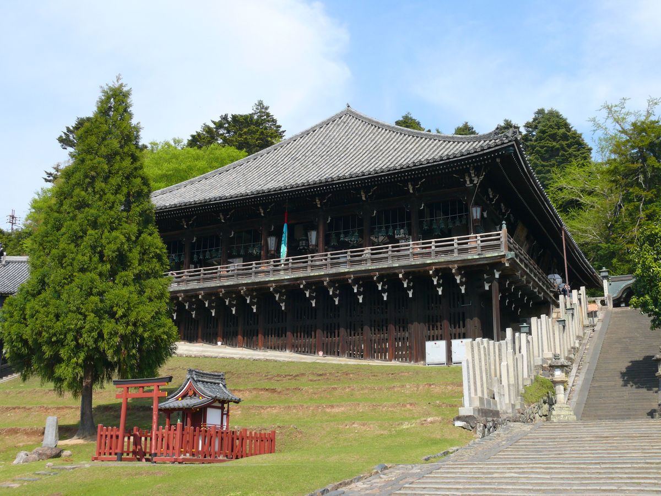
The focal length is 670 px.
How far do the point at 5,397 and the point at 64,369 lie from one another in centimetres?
906

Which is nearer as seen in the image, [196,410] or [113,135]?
[196,410]

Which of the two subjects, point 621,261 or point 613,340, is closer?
point 613,340

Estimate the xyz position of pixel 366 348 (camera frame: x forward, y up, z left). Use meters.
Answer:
(29.58, -4.44, -1.59)

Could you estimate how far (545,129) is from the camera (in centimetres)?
7431

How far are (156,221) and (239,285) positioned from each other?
7.96m

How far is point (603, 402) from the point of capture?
21.0 m

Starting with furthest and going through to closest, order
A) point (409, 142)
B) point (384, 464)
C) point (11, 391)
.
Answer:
point (409, 142)
point (11, 391)
point (384, 464)

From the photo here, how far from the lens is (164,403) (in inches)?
634

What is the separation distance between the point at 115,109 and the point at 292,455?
13.8 m

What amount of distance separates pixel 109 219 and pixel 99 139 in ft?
9.52

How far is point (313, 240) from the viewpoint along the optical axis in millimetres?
32531

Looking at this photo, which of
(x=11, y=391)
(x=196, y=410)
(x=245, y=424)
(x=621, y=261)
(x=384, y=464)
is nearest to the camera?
(x=384, y=464)

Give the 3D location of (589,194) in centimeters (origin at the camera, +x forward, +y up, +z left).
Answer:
(6303, 505, -2437)

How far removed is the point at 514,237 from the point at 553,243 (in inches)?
232

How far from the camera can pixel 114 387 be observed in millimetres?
27062

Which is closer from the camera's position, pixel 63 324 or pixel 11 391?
pixel 63 324

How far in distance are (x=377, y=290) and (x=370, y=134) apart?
34.9 feet

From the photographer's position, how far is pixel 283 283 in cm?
3081

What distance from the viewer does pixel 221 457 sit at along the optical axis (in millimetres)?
15164

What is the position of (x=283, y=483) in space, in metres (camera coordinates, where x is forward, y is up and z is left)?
(11.13, -3.91, 0.78)

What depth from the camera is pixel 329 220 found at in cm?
3262

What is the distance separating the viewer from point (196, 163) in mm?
57438
